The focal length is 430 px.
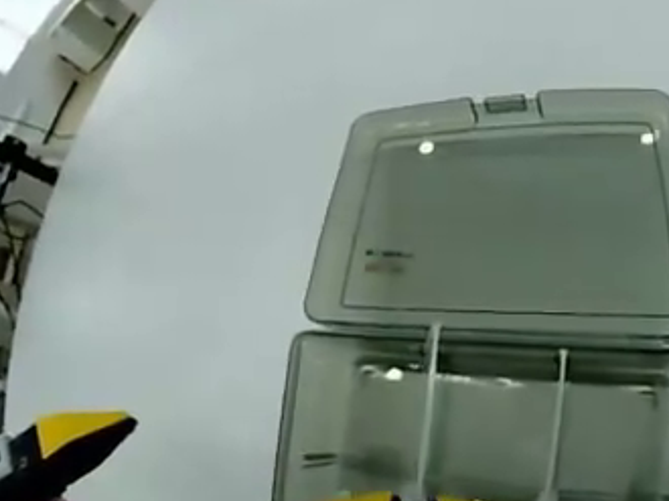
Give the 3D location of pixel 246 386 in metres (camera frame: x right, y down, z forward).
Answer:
(-0.054, 0.077, 0.240)

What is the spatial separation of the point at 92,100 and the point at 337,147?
3.99 meters

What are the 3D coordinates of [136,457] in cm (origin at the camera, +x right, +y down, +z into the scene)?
(-15.9, 14.9, 27.8)

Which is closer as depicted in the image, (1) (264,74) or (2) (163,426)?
(2) (163,426)

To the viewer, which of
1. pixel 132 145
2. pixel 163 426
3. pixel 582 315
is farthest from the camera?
pixel 132 145

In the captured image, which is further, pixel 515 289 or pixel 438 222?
pixel 438 222

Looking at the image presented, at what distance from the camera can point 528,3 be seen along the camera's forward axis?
0.24 m

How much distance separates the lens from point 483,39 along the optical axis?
243 mm

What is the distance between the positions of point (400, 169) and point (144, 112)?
0.41m

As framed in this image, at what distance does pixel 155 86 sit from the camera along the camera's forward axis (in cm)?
49.6

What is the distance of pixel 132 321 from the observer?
33.0cm

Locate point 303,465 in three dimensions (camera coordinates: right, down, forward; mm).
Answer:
(-16, 90, 167)

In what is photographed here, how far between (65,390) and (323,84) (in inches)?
15.21

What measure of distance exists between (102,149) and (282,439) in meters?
0.52

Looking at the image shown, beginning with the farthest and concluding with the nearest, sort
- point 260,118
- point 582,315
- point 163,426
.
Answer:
point 260,118 → point 163,426 → point 582,315

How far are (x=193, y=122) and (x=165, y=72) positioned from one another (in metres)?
0.18

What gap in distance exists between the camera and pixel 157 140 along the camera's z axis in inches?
16.62

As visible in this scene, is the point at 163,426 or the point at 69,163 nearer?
the point at 163,426

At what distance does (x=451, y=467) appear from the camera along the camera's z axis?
6.41 inches

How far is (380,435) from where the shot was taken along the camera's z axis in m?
0.18

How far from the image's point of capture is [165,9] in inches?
26.21

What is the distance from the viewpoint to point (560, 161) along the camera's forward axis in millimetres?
165

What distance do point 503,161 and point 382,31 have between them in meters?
0.18
